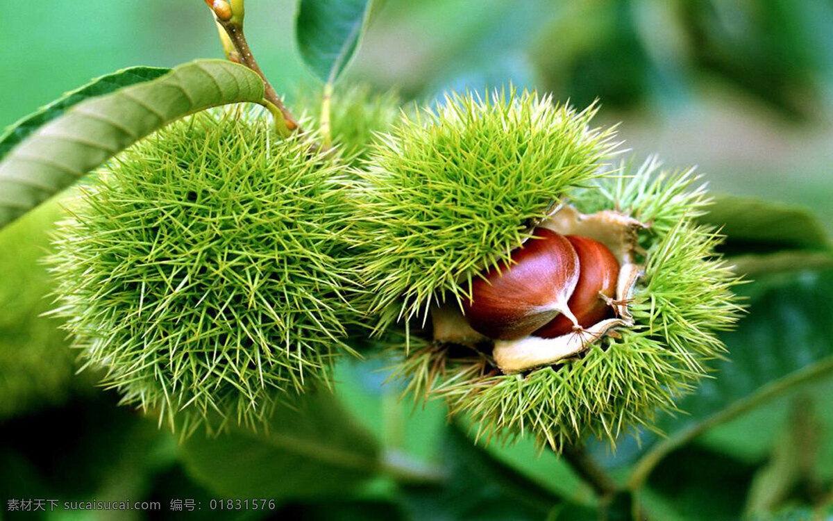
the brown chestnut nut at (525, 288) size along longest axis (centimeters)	2.6
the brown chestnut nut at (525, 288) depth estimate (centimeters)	22.0
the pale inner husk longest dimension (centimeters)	4.7
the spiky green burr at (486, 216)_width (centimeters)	7.9
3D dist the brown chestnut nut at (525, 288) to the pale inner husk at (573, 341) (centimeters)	1.4
